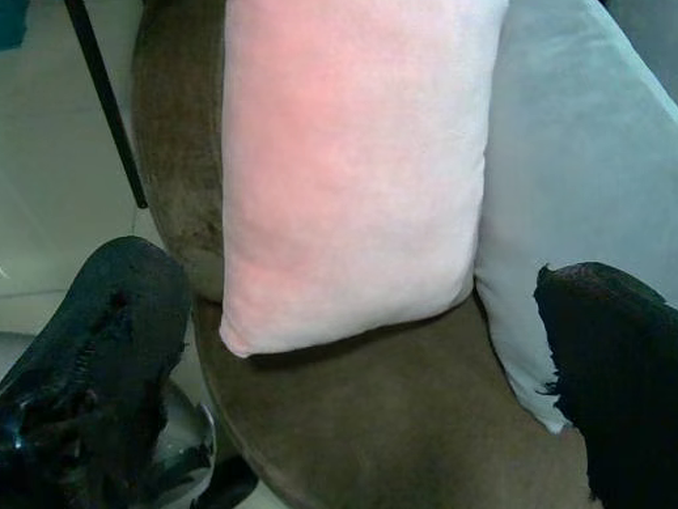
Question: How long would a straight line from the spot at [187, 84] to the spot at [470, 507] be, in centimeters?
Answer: 43.2 centimeters

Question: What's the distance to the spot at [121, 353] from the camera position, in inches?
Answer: 2.8 inches

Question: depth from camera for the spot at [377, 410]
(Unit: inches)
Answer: 19.7 inches

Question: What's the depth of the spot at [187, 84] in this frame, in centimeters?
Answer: 44.7 centimeters

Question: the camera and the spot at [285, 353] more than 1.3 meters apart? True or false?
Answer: false

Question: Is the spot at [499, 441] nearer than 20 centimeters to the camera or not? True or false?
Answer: false

